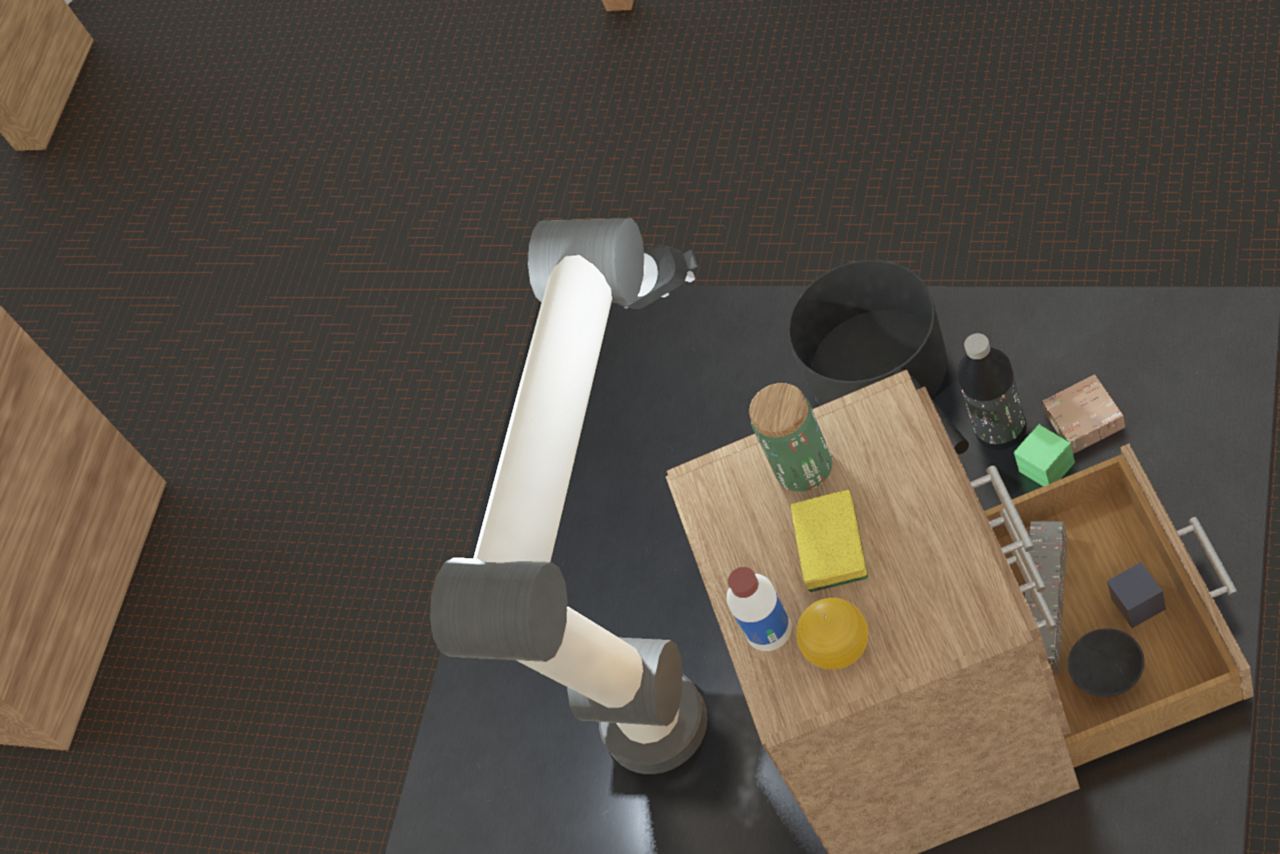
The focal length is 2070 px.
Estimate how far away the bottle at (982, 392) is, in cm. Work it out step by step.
Real span ≈ 6.8 cm
Edge pixels: (964, 398), (1015, 384)
Span in pixels = √((1015 - 964)² + (398 - 384)²) = 53 px
Depth = focal length · real span / span in pixels = 2070 · 6.8 / 53 = 265.6 cm
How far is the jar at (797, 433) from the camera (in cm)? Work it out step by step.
Real span ≈ 6.6 cm
Edge pixels: (762, 449), (818, 425)
Span in pixels = √((818 - 762)² + (449 - 425)²) = 61 px
Depth = focal length · real span / span in pixels = 2070 · 6.6 / 61 = 224.0 cm
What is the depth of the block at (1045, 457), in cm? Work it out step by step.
Real span ≈ 6.8 cm
Edge pixels: (1025, 439), (1064, 474)
Span in pixels = √((1064 - 1025)² + (474 - 439)²) = 52 px
Depth = focal length · real span / span in pixels = 2070 · 6.8 / 52 = 270.7 cm
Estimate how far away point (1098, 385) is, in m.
2.703
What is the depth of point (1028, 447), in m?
2.661
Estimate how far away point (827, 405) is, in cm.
236.4
